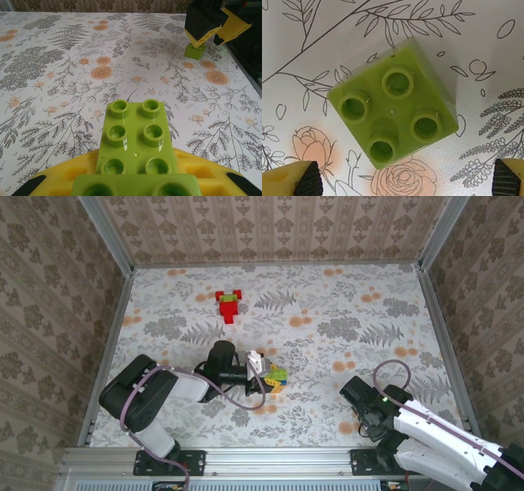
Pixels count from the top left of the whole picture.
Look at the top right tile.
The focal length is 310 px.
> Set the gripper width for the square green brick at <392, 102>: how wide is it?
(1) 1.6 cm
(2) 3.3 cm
(2) 3.3 cm
